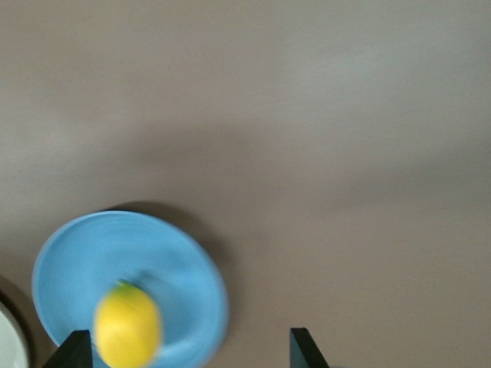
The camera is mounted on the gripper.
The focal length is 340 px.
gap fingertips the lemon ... 161 mm.
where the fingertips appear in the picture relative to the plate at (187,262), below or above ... Below.
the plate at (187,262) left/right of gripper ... Left.
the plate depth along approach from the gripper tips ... 170 mm.
